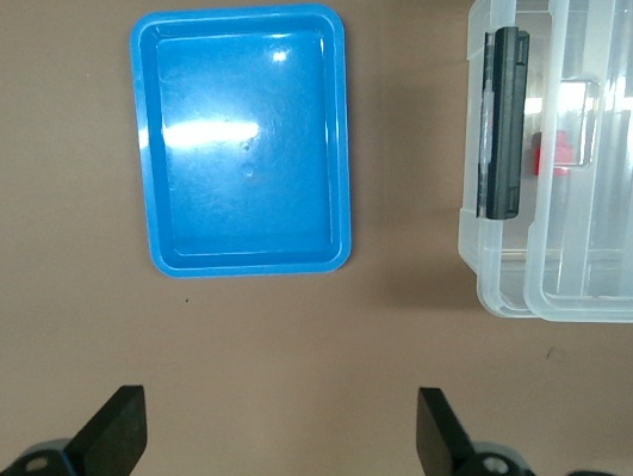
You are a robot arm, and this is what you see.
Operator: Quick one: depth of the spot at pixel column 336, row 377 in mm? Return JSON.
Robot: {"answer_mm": 667}
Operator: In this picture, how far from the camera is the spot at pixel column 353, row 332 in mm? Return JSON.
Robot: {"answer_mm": 656}
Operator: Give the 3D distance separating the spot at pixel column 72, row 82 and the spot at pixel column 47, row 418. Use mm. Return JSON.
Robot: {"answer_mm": 484}
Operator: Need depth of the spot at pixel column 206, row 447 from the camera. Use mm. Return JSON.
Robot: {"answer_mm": 685}
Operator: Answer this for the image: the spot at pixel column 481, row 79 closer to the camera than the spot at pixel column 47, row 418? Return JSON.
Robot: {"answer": true}
